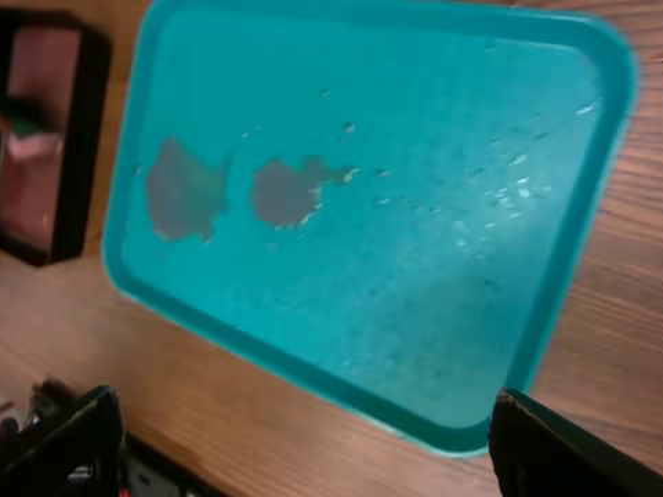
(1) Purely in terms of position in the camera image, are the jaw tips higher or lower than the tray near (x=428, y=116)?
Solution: lower
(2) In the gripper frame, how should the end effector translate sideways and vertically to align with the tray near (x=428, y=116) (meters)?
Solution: right 0.088 m and up 0.023 m
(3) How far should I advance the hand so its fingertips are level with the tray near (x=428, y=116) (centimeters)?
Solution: 26.0 cm
